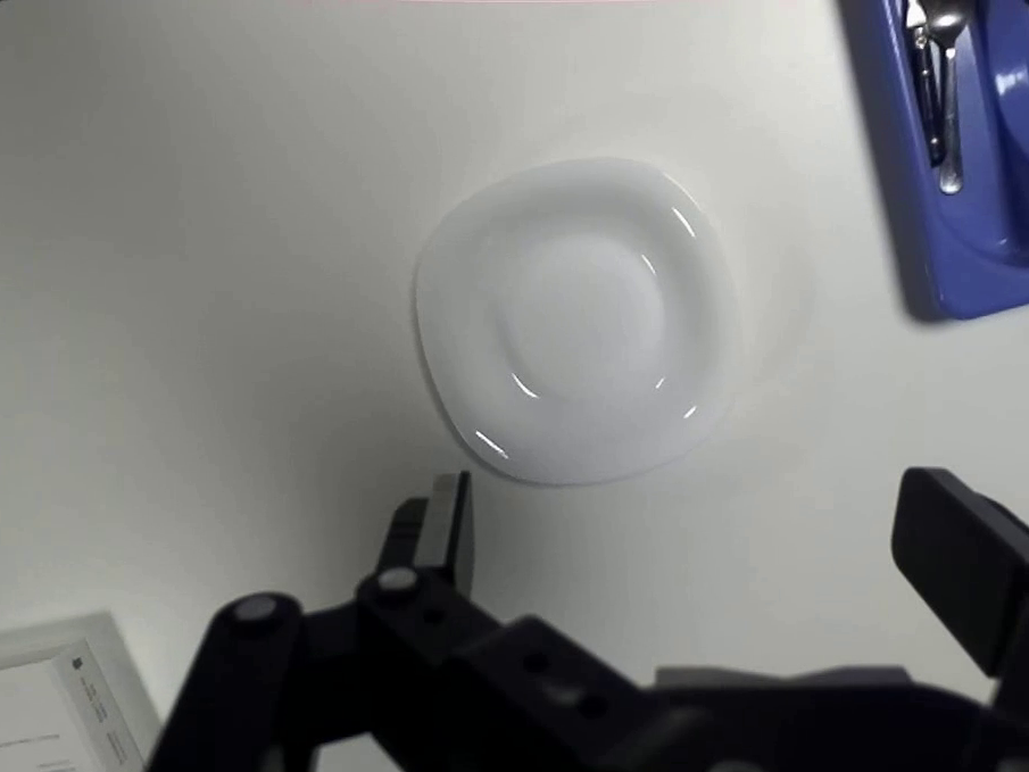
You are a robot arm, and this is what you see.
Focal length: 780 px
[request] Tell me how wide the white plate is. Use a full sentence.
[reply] Side to side, the width of the white plate is about 22.5 cm.
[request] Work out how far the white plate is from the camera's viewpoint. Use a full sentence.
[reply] The distance from the camera to the white plate is 55.3 cm.
